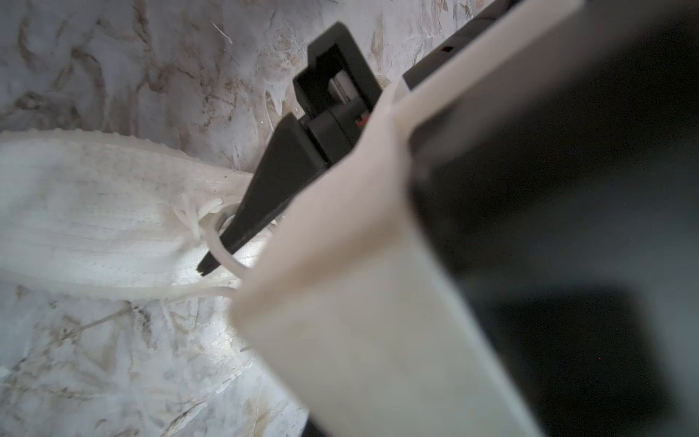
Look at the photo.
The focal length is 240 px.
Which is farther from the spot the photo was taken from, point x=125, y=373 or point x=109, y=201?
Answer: point x=125, y=373
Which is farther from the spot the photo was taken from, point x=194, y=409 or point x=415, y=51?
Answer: point x=415, y=51
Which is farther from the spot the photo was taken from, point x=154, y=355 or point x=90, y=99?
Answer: point x=154, y=355
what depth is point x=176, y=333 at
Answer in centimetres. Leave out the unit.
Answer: 18.2
